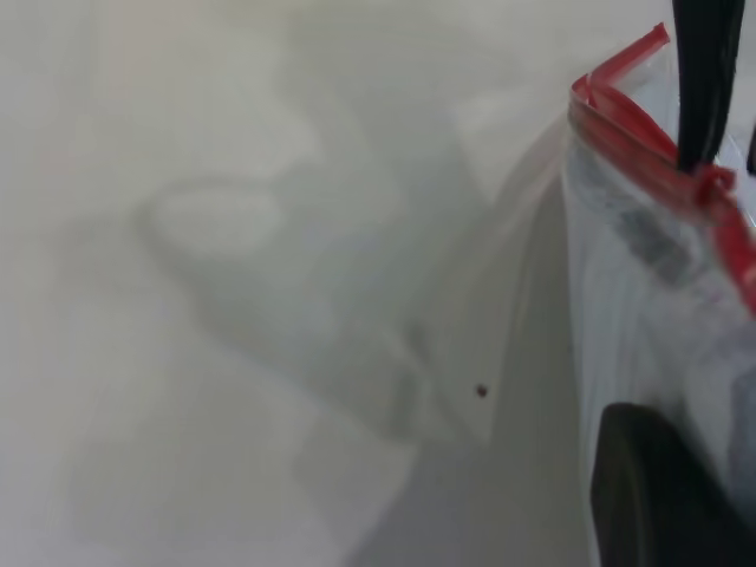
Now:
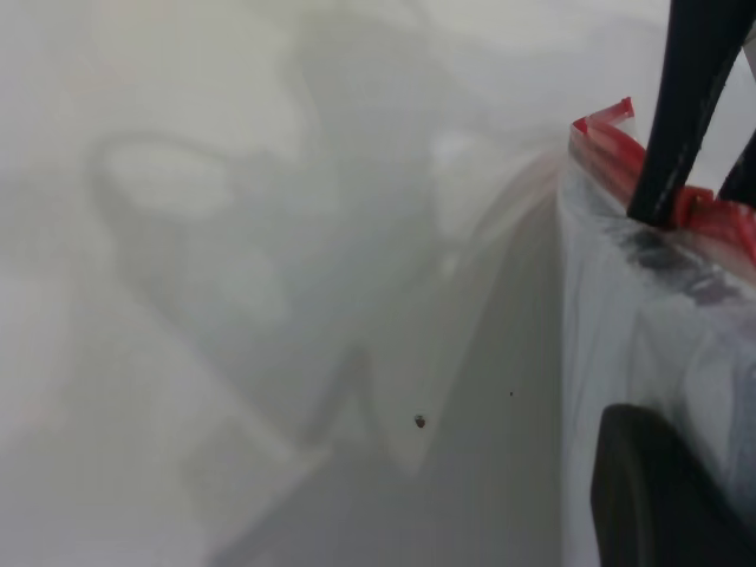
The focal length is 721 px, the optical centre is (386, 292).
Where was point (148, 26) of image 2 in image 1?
[143, 62]
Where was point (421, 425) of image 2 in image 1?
[483, 394]
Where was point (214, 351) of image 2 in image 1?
[267, 364]
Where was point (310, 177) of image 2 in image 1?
[327, 172]
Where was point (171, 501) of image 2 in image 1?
[255, 516]
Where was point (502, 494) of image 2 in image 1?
[581, 445]
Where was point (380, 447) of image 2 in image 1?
[447, 423]
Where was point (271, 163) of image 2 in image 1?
[286, 167]
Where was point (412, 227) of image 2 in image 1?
[439, 196]
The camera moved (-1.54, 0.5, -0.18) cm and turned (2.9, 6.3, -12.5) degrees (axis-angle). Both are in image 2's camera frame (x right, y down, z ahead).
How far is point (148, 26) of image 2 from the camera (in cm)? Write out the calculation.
In image 1: (143, 62)
Lens distortion: small
Corrected for the turn = (143, 62) rotated by (-2.9, -6.3, 12.5) degrees = (111, 36)
Parallax in x = 111 - 148 = -37 px
Pixels from centre = 111 - 386 = -275 px
Depth = (focal length * move right - pixels from centre * move ahead) / parallax = (721 * (-1.54) - (-275) * (-0.18)) / (-37) = (-1110.34 - 49.5) / (-37) = -1159.84 / (-37) = 31.3 cm
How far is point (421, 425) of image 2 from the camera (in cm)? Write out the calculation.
In image 1: (483, 394)
Lens distortion: small
Corrected for the turn = (483, 394) rotated by (-2.9, -6.3, 12.5) degrees = (376, 441)
Parallax in x = 376 - 421 = -45 px
Pixels from centre = 376 - 386 = -10 px
Depth = (focal length * move right - pixels from centre * move ahead) / parallax = (721 * (-1.54) - (-10) * (-0.18)) / (-45) = (-1110.34 - 1.8) / (-45) = -1112.14 / (-45) = 24.7 cm
